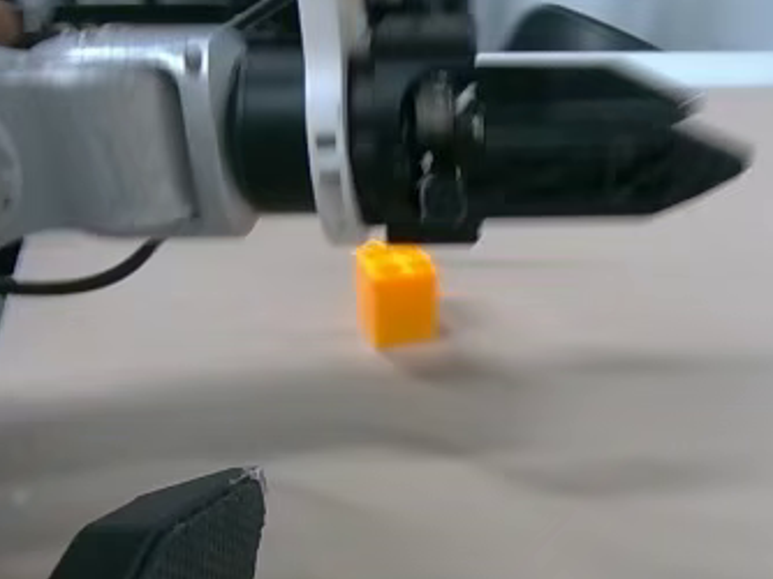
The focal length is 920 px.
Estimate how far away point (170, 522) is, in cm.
7.9
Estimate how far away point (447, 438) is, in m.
0.36
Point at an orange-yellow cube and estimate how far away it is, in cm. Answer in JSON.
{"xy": [394, 295], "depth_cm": 40.1}
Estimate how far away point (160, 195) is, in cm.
27.0
